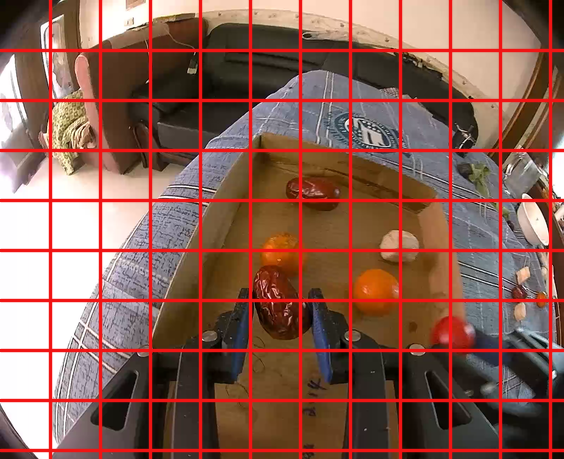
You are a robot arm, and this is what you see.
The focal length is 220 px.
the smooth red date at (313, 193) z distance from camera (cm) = 17.4
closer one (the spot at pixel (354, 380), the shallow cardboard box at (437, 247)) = spot at pixel (354, 380)
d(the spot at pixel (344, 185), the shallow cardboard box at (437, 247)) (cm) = 11.6
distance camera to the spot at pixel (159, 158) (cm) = 111.4
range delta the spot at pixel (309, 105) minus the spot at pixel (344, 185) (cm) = 10.2
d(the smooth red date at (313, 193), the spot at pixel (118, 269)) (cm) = 17.0
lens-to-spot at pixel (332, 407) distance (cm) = 10.7
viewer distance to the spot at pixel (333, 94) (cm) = 37.1
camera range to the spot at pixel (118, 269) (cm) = 13.4
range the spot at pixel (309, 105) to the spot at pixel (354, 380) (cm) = 37.4
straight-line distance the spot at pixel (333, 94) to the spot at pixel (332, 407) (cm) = 49.3
